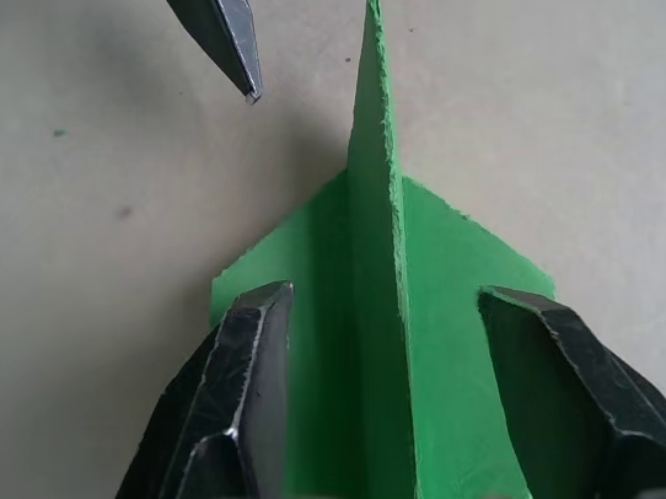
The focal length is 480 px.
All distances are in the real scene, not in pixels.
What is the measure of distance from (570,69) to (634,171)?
0.132 feet

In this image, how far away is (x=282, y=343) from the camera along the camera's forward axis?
0.088m

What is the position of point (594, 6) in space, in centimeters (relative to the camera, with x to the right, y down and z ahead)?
(9.2, -8.5, 16.1)

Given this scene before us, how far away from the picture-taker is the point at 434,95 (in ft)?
0.515

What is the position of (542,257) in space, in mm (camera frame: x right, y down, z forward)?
(63, 2, 141)

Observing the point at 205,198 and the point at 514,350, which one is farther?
the point at 205,198

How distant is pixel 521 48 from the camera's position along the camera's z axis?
159 mm

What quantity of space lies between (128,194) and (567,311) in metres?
0.134

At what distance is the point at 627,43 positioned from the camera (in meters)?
0.156

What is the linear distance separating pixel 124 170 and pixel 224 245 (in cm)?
4.3

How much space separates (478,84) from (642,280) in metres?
0.080

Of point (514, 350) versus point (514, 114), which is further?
point (514, 114)

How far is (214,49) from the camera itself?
0.129 m

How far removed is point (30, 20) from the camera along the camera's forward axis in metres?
0.173

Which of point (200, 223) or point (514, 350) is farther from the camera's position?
point (200, 223)

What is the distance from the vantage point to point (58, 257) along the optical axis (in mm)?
151

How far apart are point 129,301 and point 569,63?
0.529ft

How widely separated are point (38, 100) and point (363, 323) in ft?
0.444

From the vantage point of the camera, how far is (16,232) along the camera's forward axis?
154mm

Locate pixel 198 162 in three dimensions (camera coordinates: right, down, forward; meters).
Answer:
(-0.044, -0.028, 0.158)

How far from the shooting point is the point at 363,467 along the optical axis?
0.374ft
